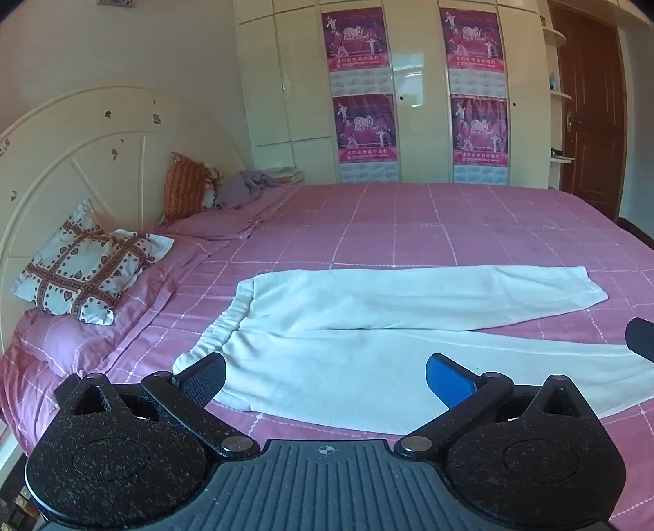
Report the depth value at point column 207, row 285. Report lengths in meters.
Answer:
Around 0.739 meters.
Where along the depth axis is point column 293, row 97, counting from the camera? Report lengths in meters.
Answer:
Depth: 1.710 meters.
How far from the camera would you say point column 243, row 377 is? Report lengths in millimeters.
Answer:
439 millimeters, roughly.
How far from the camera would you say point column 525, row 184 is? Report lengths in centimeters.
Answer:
About 167.1 centimeters from the camera.
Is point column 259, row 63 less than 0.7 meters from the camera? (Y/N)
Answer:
N.
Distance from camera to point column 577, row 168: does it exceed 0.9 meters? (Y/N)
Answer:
Y.
